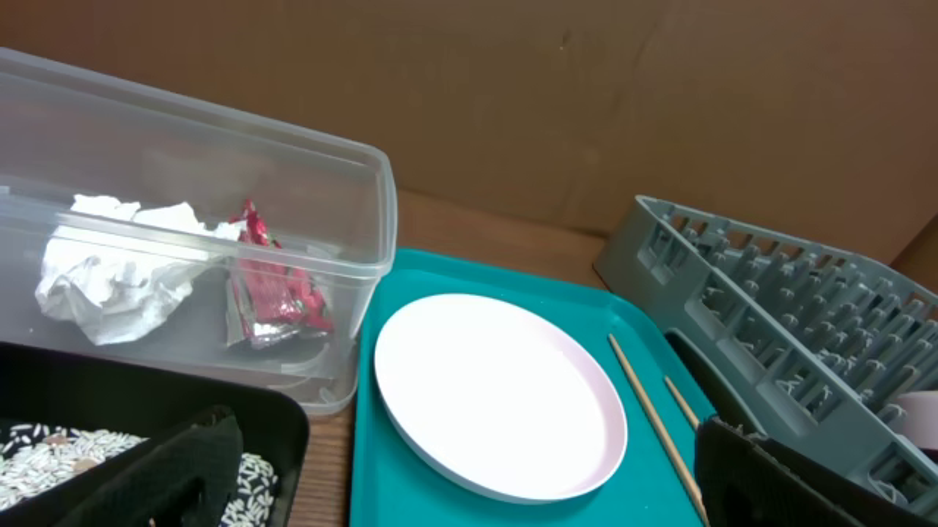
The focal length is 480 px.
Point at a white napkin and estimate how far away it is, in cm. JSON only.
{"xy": [115, 284], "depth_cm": 24.4}
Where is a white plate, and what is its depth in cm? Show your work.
Pixel: (503, 403)
Edges: (379, 340), (620, 460)
Span in pixels = sqrt((620 - 379)^2 + (460 - 340)^2) = 269 px
Physical span ≈ 18.2 cm
Depth = focal length * physical span / span in pixels = 480 * 18.2 / 269 = 32.5 cm
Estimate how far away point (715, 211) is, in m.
0.726
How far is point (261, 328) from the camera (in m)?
0.287
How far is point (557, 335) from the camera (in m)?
0.406
